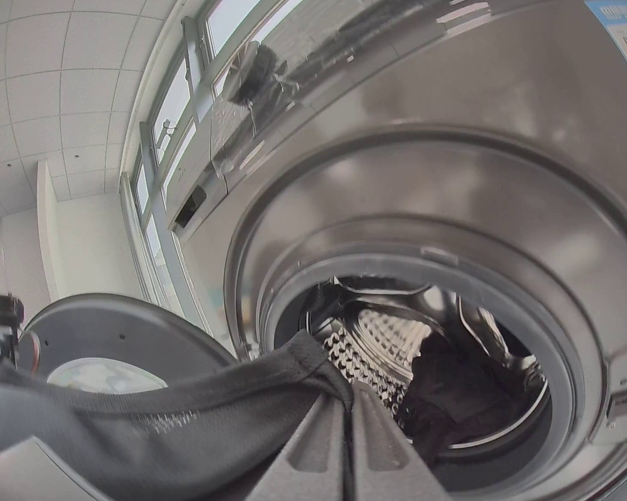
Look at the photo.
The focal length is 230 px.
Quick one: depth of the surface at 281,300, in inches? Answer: about 8.5in
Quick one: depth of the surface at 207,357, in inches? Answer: about 10.3in
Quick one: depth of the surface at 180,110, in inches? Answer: about 68.5in
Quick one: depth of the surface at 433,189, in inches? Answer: about 4.5in
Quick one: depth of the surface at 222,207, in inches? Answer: about 9.4in
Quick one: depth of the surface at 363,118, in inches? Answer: about 4.8in
